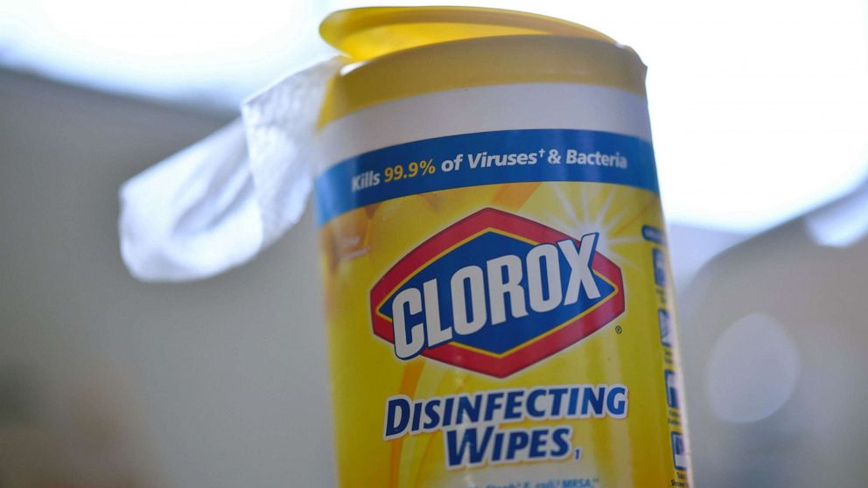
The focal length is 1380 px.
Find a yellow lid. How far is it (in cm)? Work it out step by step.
Pixel: (464, 54)
Endpoints: (327, 41), (634, 54)
Size in the image = sqrt((634 - 327)^2 + (54 - 41)^2) = 307 px
True size ≈ 8.8 cm
Distance = focal length * true size / size in the image = 1380 * 8.8 / 307 = 39.6 cm
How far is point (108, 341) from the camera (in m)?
0.615
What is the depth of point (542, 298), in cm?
37.4
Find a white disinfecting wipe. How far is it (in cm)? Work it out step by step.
Pixel: (227, 185)
Endpoints: (130, 273), (346, 61)
Size in the image = sqrt((346 - 130)^2 + (273 - 61)^2) = 303 px
True size ≈ 10.1 cm
Distance = focal length * true size / size in the image = 1380 * 10.1 / 303 = 46.0 cm
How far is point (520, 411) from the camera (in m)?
0.369
